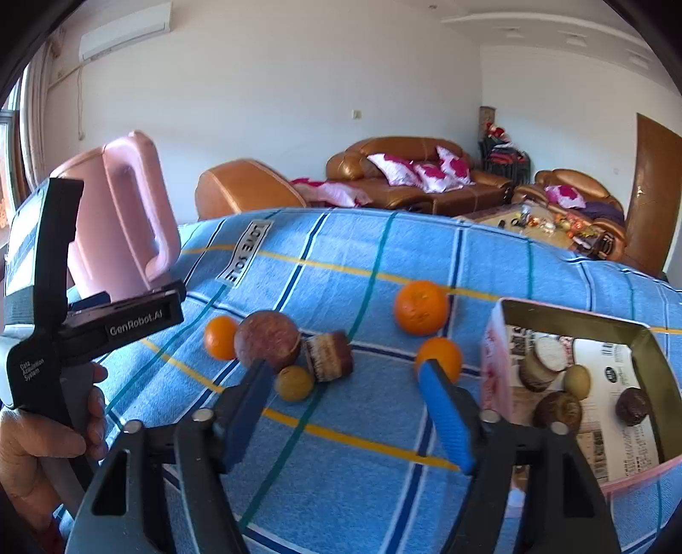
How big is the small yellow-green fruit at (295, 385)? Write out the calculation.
True span ≈ 2.4 cm
Endpoints: (282, 369), (305, 398)
Span in the image = √((305 − 282)² + (398 − 369)²) = 37 px
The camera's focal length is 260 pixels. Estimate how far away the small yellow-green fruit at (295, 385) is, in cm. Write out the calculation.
Depth = focal length × true span ÷ span in the image = 260 × 2.4 ÷ 37 = 16.9 cm
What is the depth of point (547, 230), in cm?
124.1
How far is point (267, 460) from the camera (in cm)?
13.1
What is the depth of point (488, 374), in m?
0.154
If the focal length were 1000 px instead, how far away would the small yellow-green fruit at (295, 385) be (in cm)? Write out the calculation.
Depth = focal length × true span ÷ span in the image = 1000 × 2.4 ÷ 37 = 64.9 cm
